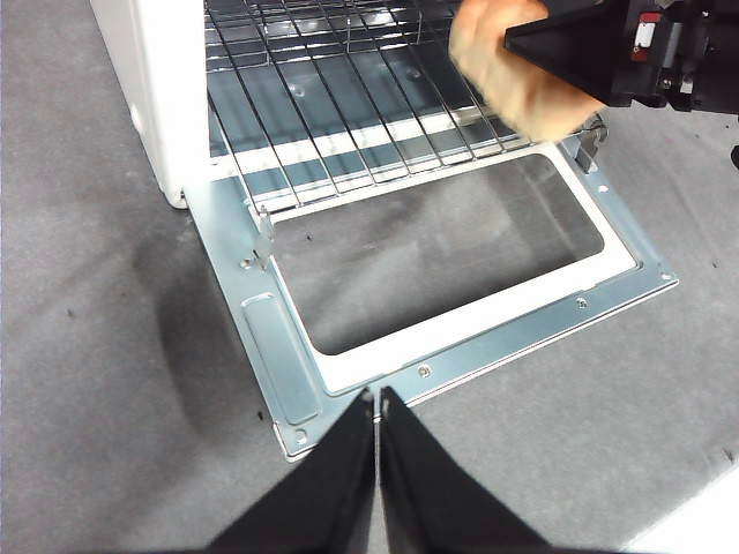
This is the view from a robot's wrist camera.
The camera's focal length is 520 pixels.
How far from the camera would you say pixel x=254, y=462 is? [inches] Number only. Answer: 11.2
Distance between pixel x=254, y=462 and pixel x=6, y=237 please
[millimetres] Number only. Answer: 194
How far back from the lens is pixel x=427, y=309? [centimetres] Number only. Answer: 35.3
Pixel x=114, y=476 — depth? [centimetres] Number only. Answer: 26.5
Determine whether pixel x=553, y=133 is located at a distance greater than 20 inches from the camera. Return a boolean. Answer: false
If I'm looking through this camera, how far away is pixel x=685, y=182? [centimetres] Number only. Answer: 48.5
